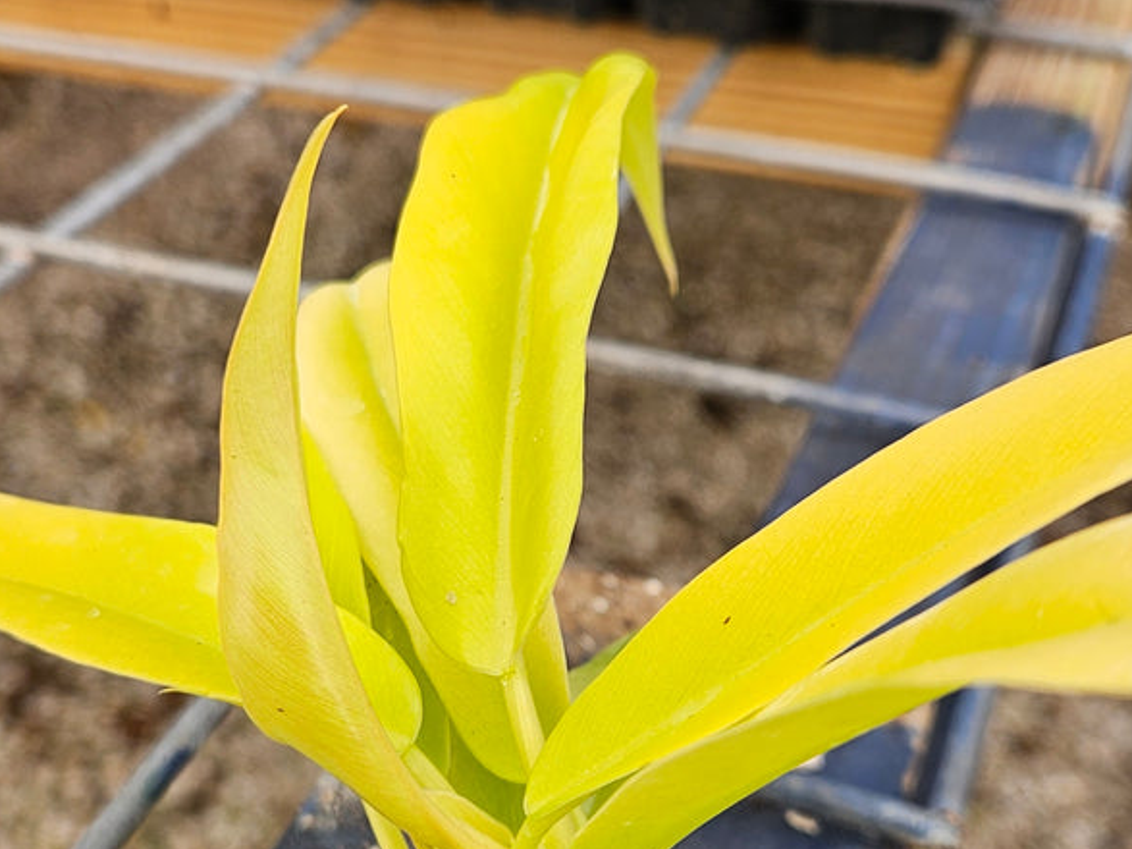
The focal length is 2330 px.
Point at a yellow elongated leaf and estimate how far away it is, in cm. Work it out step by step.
Location: (292, 568)
Edges: (319, 124), (392, 824)
Size in the image = sqrt((392 - 319)^2 + (824 - 124)^2) = 704 px
Physical size ≈ 7.3 cm
Distance from the camera = focal length * physical size / size in the image = 2330 * 7.3 / 704 = 24.2 cm
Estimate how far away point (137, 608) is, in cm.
28.1
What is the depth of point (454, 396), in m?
0.287
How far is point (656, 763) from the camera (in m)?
0.256
